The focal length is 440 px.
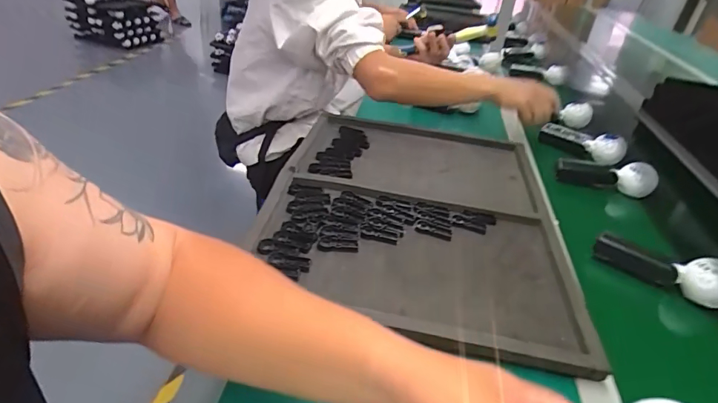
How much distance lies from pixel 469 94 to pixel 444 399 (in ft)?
2.391

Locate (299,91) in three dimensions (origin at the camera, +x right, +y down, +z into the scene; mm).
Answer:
(-138, -255, 1015)

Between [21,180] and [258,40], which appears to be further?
[258,40]

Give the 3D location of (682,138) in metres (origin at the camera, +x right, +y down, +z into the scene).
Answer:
(0.972, -0.189, 1.319)

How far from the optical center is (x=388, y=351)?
1.050 feet

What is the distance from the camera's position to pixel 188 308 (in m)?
0.370

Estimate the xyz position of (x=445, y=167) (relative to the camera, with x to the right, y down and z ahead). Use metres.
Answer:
(0.162, -0.063, 0.823)

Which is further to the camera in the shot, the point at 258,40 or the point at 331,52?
the point at 258,40

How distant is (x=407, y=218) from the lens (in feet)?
2.148

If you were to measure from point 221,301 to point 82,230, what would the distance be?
0.126 metres

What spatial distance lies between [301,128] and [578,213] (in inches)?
26.04

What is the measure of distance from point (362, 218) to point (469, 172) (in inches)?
11.04

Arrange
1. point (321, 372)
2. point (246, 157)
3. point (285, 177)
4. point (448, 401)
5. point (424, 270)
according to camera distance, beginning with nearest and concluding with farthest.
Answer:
point (448, 401) → point (321, 372) → point (424, 270) → point (285, 177) → point (246, 157)

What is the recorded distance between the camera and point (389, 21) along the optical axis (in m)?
1.512

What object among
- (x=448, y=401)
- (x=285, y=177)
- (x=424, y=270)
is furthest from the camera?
(x=285, y=177)

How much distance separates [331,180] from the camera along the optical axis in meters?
0.723

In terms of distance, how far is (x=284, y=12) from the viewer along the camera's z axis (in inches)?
35.28

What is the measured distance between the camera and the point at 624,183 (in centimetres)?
82.5

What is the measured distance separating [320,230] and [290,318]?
0.269 m

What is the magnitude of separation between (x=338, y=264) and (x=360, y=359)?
9.56 inches

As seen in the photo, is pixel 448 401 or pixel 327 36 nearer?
pixel 448 401

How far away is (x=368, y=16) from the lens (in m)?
0.853

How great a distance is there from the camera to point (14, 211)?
0.756 ft
